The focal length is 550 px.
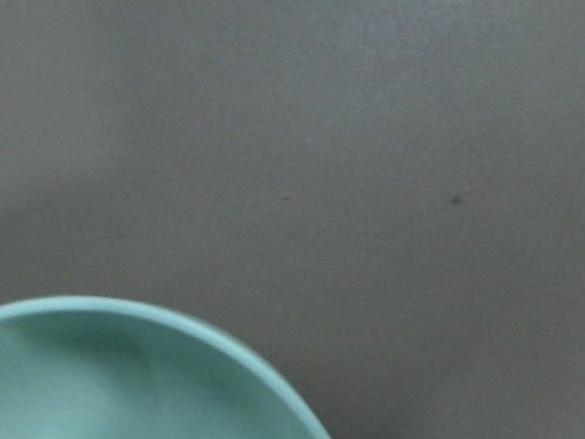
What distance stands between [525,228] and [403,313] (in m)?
0.047

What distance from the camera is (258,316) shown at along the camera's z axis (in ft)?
0.588

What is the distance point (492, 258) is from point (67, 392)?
140mm

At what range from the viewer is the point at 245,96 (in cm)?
17.8

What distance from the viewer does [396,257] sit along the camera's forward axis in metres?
0.178

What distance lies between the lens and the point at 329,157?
0.178 m

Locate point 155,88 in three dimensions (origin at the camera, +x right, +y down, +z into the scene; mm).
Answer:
(-44, -42, 179)

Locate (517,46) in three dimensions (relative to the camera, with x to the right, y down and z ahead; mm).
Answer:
(71, -55, 175)

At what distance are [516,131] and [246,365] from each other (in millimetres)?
110

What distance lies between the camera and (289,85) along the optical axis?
177 mm

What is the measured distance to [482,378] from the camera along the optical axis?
7.00 inches

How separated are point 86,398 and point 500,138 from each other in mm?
154

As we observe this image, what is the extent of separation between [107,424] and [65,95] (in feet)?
0.349

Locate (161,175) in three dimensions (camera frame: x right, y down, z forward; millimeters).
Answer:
(-43, -14, 179)

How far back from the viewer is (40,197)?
18.0 cm

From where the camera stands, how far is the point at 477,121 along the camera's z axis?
0.176m

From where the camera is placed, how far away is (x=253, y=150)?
0.178m

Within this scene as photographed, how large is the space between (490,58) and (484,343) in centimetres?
9.0
